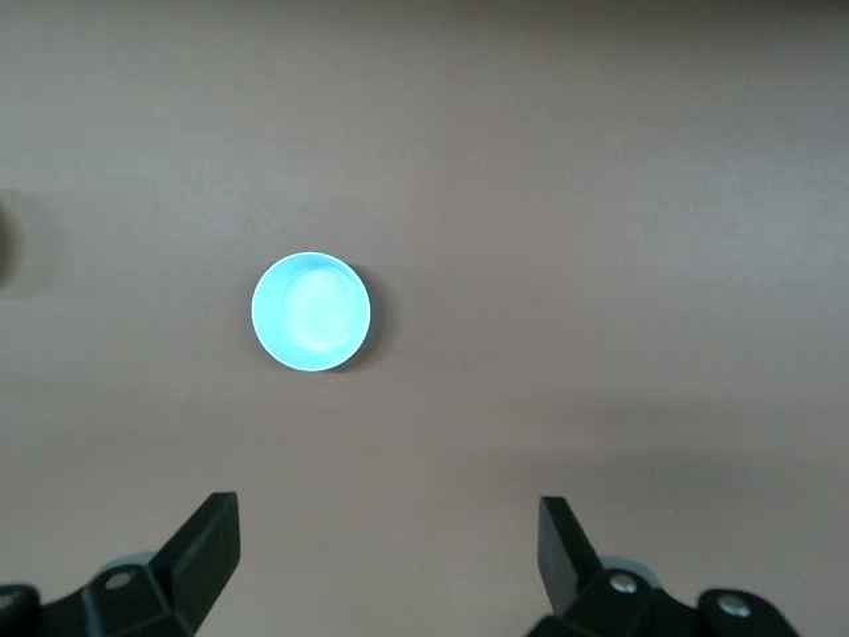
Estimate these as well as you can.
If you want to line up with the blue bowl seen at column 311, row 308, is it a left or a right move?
From what I can see, left.
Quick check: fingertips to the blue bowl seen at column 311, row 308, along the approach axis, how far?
399 millimeters more.
